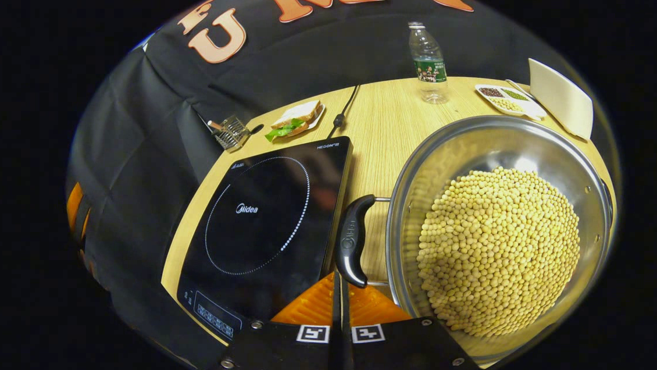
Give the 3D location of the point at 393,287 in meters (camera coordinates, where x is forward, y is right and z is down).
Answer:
(0.103, 0.043, 0.077)

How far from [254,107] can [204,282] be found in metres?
0.762

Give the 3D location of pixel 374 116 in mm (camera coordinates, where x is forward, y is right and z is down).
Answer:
(354, 92, -161)

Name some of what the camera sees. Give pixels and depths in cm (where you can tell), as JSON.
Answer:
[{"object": "small wire holder", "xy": [230, 132]}, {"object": "black cable", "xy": [341, 117]}, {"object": "white appliance", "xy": [561, 97]}, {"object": "steel pot", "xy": [424, 173]}, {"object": "plate", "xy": [317, 118], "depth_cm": 38.7}, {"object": "plastic bottle", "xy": [429, 62]}]

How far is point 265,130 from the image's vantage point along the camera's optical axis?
0.493 meters

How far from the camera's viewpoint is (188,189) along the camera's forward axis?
617 mm

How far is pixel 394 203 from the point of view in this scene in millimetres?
138

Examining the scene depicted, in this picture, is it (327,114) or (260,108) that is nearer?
(327,114)

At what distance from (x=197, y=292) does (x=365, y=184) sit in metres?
0.299

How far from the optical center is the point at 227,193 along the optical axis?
271mm

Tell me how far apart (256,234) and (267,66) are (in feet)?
2.067

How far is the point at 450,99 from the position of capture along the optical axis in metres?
0.305

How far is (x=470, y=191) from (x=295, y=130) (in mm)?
331

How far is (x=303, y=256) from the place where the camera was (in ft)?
0.522

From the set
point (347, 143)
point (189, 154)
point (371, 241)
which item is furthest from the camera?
point (189, 154)

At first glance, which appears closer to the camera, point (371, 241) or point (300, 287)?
point (300, 287)

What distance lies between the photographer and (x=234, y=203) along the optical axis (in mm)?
247

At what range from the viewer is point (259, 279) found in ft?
0.515
